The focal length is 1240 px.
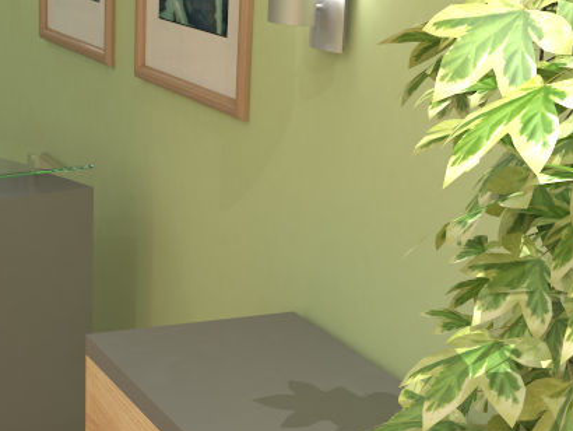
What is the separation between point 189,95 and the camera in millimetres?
3081

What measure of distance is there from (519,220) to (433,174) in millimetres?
901

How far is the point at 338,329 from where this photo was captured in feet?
8.27

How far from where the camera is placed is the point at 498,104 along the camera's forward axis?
1002 millimetres

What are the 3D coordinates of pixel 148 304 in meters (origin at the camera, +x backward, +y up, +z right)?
(-3.51, -0.25, -0.39)

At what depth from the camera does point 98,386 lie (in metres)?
2.40

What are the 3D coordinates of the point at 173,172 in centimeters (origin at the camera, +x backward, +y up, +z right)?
(-327, 11, -29)

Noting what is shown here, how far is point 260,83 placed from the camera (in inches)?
109

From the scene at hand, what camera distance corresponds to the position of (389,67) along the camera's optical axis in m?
2.29

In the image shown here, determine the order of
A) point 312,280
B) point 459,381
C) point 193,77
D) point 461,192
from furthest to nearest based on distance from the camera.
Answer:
point 193,77, point 312,280, point 461,192, point 459,381

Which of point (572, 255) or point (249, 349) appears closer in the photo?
point (572, 255)

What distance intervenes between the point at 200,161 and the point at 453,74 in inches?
82.7

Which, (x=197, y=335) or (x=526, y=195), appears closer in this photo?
(x=526, y=195)

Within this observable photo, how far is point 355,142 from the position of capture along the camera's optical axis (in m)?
2.41

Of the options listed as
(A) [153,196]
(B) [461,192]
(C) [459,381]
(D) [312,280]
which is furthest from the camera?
(A) [153,196]

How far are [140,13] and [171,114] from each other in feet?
1.01

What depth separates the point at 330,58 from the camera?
248 cm

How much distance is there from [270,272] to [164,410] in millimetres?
742

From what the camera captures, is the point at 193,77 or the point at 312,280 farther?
the point at 193,77

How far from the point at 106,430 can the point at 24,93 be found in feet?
7.76

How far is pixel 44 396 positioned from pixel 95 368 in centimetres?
92

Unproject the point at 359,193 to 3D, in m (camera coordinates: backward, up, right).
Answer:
(-2.41, 0.04, 0.14)

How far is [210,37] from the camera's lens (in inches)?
118
